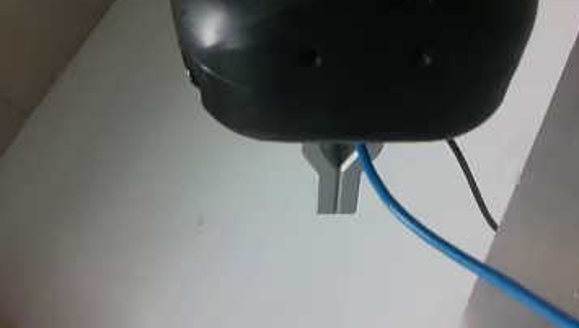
The distance from the camera to the spot at pixel x=170, y=170 is 1.45 m.
The camera sees the spot at pixel x=560, y=90 at a depth of 0.31 m.
The spot at pixel x=170, y=170 lies at a distance from the spot at pixel x=560, y=90 of about 1.26 m.
Measured from the camera, the spot at pixel x=152, y=129 is 1.60 m away.
The actual distance between the spot at pixel x=400, y=296 and the spot at pixel x=10, y=186 is close to 1.52 m.
The difference in camera distance, the spot at pixel x=10, y=186 minus the spot at pixel x=203, y=224, is 0.54 m.
